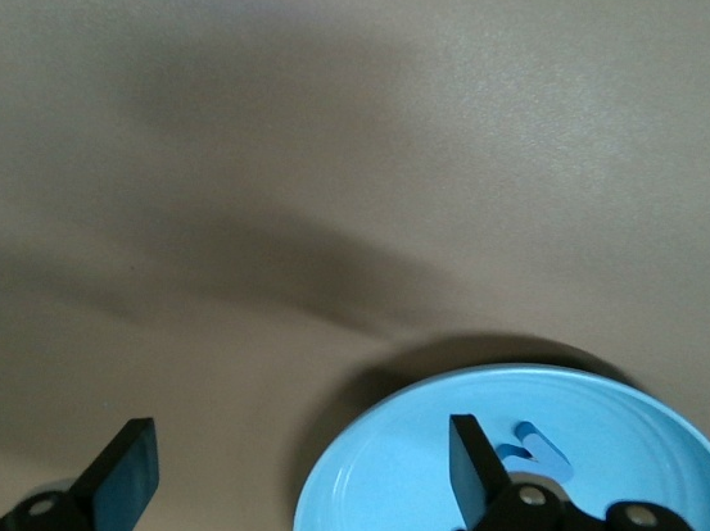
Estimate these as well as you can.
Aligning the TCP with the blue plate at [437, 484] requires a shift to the right.
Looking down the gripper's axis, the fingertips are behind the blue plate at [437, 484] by 67 mm.
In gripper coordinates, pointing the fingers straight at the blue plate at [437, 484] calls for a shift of 60 mm right and 65 mm down.
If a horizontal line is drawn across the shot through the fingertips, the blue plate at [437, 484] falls below it.
